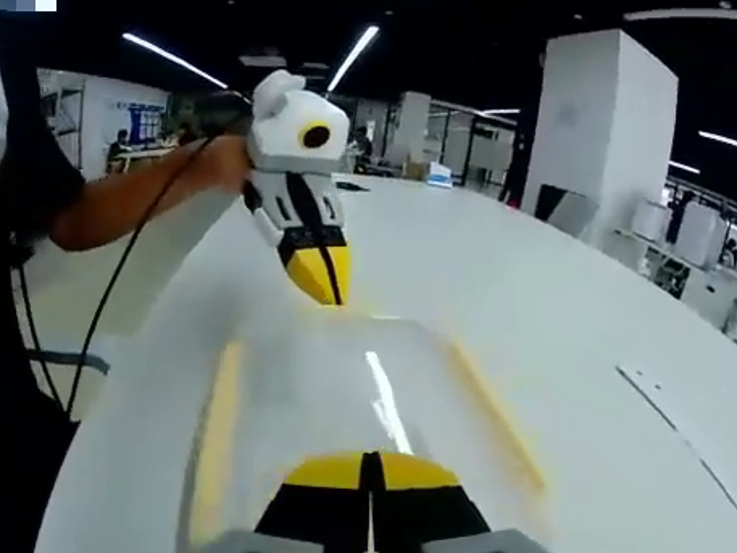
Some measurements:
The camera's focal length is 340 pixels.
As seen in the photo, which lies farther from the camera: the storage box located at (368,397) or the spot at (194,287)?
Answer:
The spot at (194,287).
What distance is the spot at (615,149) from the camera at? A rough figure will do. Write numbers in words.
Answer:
Two hundred thirteen centimetres.
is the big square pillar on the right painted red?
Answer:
No, the pillar on the right is white.
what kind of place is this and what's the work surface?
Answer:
It looks like an open indoor office or lab space, with a large white table as the work surface.
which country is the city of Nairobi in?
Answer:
Nairobi is in Kenya.
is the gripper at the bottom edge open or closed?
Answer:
It looks closed, with the yellow and black tips together at the bottom of the view.
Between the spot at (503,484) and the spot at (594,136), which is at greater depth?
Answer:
The spot at (594,136).
